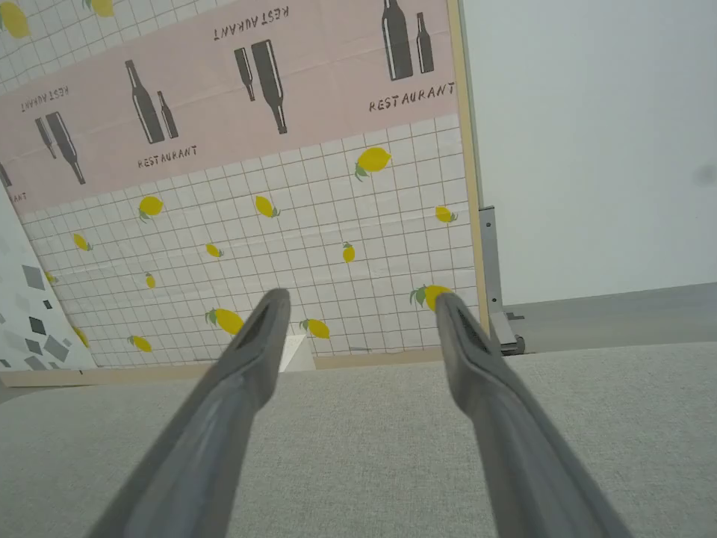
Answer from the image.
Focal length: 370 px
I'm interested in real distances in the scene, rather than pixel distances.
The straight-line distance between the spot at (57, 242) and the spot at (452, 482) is 48.1 inches.
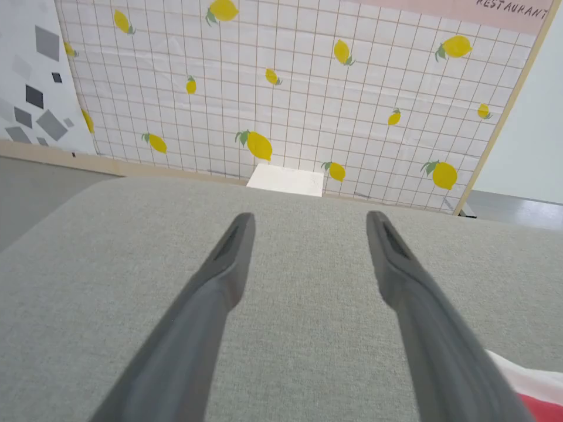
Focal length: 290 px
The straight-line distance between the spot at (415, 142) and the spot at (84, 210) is 31.2 inches.
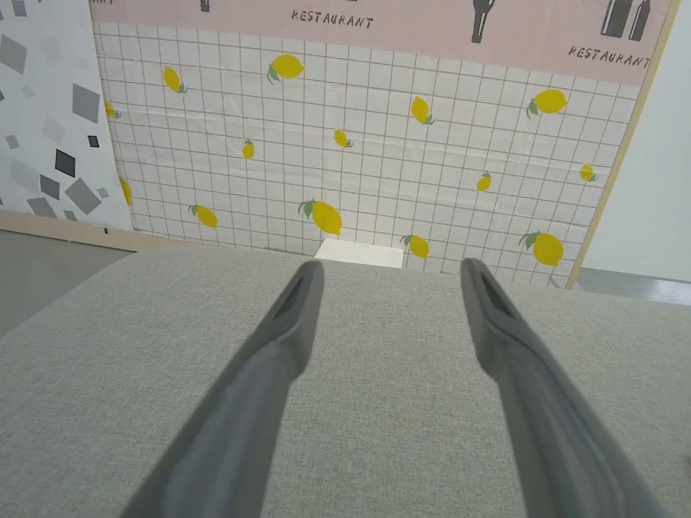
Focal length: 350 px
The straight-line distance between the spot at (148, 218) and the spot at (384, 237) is 26.3 inches.
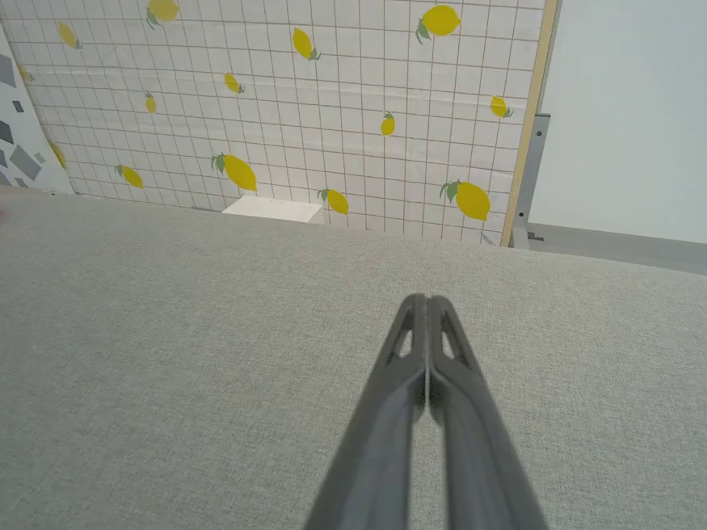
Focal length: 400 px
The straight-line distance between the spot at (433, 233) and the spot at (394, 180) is 6.1 inches.
